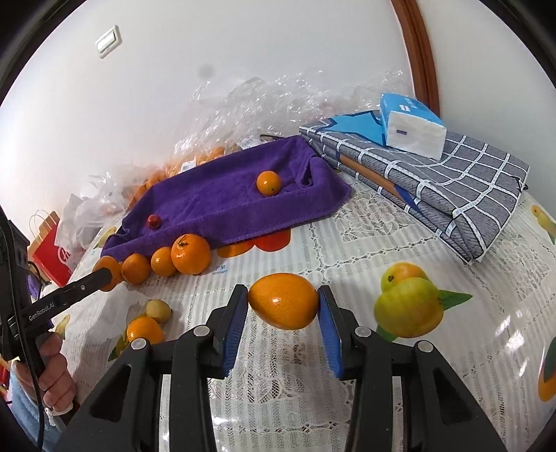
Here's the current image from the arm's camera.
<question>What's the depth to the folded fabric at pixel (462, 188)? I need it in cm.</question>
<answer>16.4 cm from the camera.</answer>
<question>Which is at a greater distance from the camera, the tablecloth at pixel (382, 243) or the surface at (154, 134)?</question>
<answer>Farther: the surface at (154, 134)</answer>
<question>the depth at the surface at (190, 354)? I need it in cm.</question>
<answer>6.1 cm, roughly.</answer>
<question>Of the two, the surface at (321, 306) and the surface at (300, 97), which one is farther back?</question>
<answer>It's the surface at (300, 97).</answer>
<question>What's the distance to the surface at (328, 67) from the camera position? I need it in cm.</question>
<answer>Roughly 40.0 cm from the viewpoint.</answer>
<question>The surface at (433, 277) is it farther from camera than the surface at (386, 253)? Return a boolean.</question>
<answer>False</answer>
